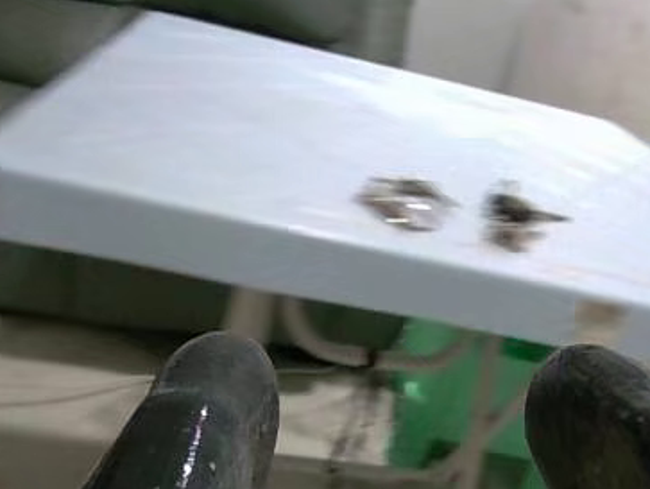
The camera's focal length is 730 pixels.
Depth-wise, of the spot at pixel (346, 102) and the spot at pixel (430, 249), the nearer is the spot at pixel (430, 249).
Looking at the spot at pixel (532, 208) and the spot at pixel (543, 257), the one further back is the spot at pixel (532, 208).
The scene depth at the spot at pixel (387, 172) is 22.3 in.
The 3D distance between the spot at pixel (387, 172) and the spot at pixel (532, 208) comes to 4.5 in.
In this image, the depth of the spot at pixel (557, 398) is roughly 3.7 in.
The camera sees the spot at pixel (129, 174) at a depth of 16.9 in.
